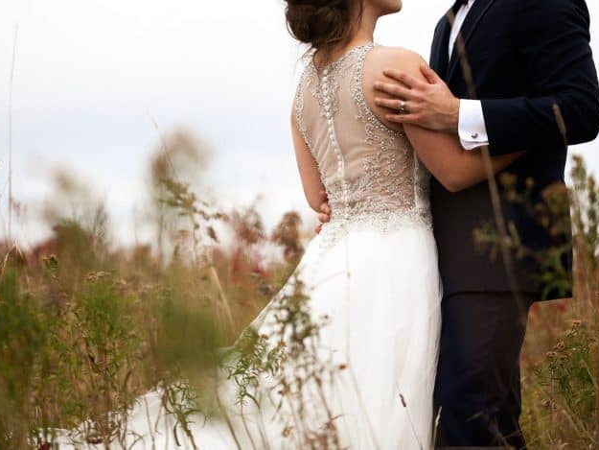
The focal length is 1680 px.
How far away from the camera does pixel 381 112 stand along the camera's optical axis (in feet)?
20.6

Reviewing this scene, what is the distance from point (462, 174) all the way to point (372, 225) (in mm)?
641

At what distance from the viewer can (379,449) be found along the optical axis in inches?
223

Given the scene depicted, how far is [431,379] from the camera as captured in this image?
613cm

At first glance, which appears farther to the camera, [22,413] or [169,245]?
[169,245]

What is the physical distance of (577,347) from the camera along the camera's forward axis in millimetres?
6134

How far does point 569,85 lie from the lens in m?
5.78

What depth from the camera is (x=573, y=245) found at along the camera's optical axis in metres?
4.41

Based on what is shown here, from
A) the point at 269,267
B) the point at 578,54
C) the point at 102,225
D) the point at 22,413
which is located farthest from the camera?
the point at 269,267

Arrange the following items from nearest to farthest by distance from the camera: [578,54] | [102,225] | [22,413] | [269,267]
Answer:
1. [22,413]
2. [578,54]
3. [102,225]
4. [269,267]

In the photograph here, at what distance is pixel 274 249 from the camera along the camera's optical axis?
955cm

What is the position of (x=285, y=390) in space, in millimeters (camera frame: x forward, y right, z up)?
(5071, -43, -502)

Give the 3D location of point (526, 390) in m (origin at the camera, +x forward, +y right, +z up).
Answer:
(8.84, 1.20, -0.87)

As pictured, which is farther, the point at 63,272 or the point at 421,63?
the point at 63,272

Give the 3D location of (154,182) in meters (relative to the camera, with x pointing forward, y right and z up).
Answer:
(6.80, -0.59, 0.17)

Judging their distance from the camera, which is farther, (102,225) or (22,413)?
(102,225)

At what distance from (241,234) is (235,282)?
5.19ft

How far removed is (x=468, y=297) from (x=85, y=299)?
1499 mm

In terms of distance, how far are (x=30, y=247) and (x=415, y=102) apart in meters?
3.01

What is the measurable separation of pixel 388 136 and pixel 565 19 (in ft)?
2.86

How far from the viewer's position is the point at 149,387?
7.39 m

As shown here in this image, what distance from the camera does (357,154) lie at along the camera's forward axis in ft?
21.3

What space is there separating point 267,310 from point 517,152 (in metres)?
1.10
